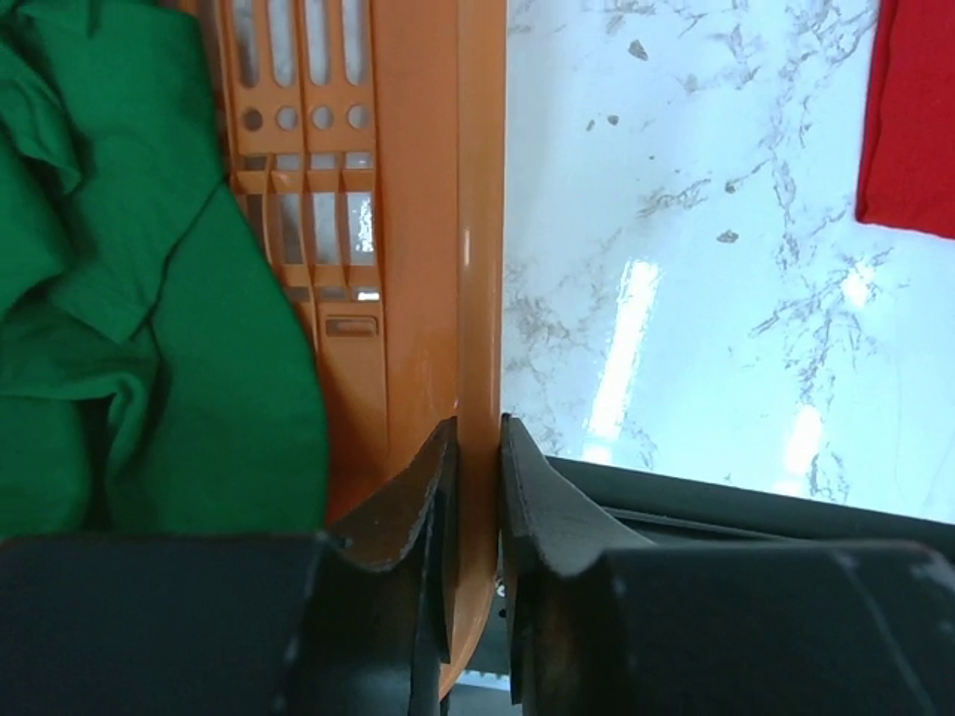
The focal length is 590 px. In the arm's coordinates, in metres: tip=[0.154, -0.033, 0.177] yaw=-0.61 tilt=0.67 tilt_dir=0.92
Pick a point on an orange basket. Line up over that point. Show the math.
Orange basket: at (405, 225)
Spot straight below the gripper: (479, 433)
Error right in the picture ≈ -0.026 m
Error up in the picture ≈ 0.053 m
Picture right, in the arm's axes = (cos(yaw), sin(yaw)) = (cos(-0.61), sin(-0.61)) = (0.820, -0.573)
Picture up, in the arm's axes = (-sin(yaw), cos(yaw)) = (0.573, 0.820)
Move = error right * picture right + error up * picture up = -0.026 * (0.820, -0.573) + 0.053 * (0.573, 0.820) = (0.009, 0.058) m
New position = tip + move = (0.154, -0.033) + (0.009, 0.058) = (0.163, 0.025) m
Length of the move = sqrt(0.009^2 + 0.058^2) = 0.059 m
Already lined up (within 0.02 m)? 0.059 >= 0.02, so no
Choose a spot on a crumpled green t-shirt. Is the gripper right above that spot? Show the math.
Crumpled green t-shirt: at (135, 299)
Spot straight below the gripper: (479, 433)
Error right in the picture ≈ -0.146 m
Error up in the picture ≈ 0.022 m
Picture right, in the arm's axes = (cos(yaw), sin(yaw)) = (cos(-0.61), sin(-0.61)) = (0.820, -0.573)
Picture up, in the arm's axes = (-sin(yaw), cos(yaw)) = (0.573, 0.820)
Move = error right * picture right + error up * picture up = -0.146 * (0.820, -0.573) + 0.022 * (0.573, 0.820) = (-0.107, 0.102) m
New position = tip + move = (0.154, -0.033) + (-0.107, 0.102) = (0.047, 0.069) m
Length of the move = sqrt((-0.107)^2 + 0.102^2) = 0.148 m
Lined up (within 0.02 m)? 0.148 >= 0.02, so no
